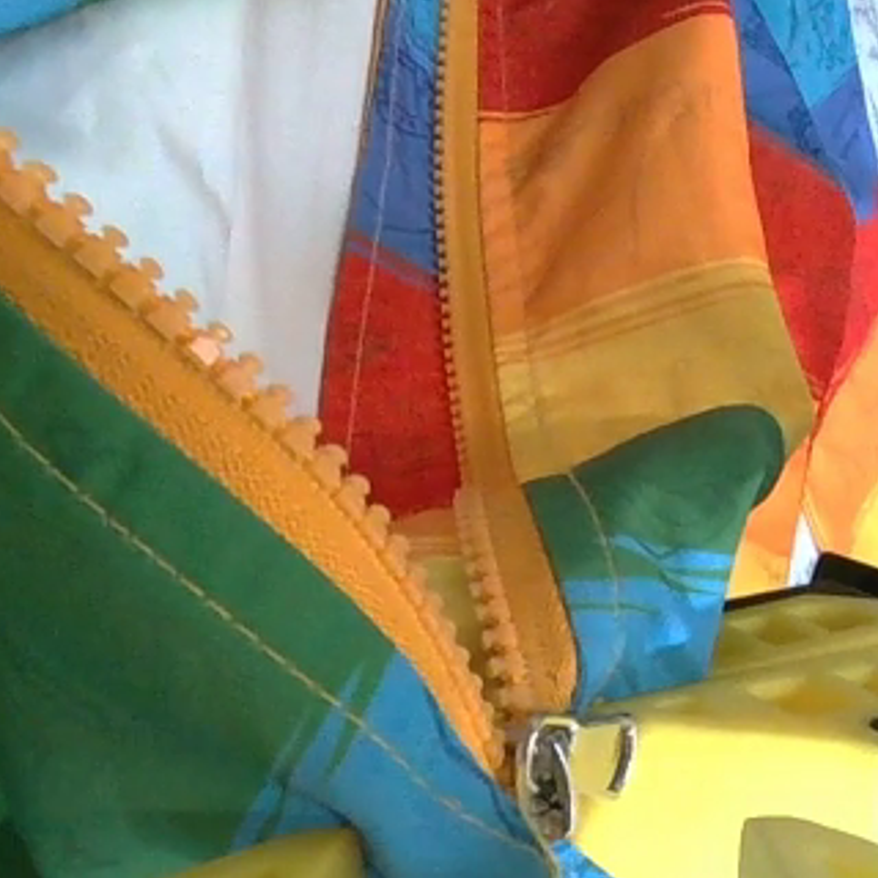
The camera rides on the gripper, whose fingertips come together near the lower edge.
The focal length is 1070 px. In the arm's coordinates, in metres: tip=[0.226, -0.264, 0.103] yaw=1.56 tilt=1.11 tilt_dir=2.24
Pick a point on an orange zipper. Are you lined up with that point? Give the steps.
Orange zipper: at (144, 355)
Going straight down, the gripper lands at: (454, 863)
Offset right in the image ≈ -0.033 m
Offset up in the image ≈ 0.042 m
Image right, in the arm's axes = (cos(yaw), sin(yaw)) = (cos(1.56), sin(1.56)) = (0.011, 1.000)
Image up, in the arm's axes = (-sin(yaw), cos(yaw)) = (-1.000, 0.011)
Move = offset right × image right + offset up × image up = -0.033 × (0.011, 1.000) + 0.042 × (-1.000, 0.011) = (-0.042, -0.033) m
Goal = tip + move = (0.226, -0.264) + (-0.042, -0.033) = (0.184, -0.297) m
Length of the move = √((-0.042)² + (-0.033)²) = 0.053 m
Lined up (within 0.02 m)? 0.053 ≥ 0.02, so no
